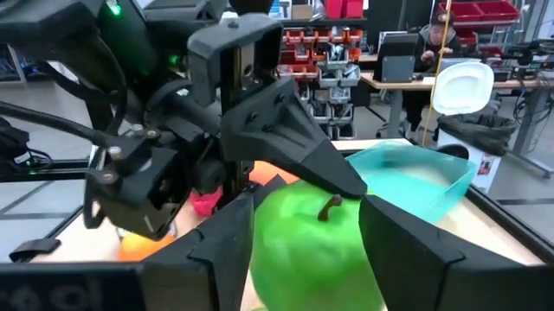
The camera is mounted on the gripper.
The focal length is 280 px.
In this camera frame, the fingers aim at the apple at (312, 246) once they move down.
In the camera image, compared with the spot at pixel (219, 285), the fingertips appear higher.
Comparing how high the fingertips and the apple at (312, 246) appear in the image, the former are higher.
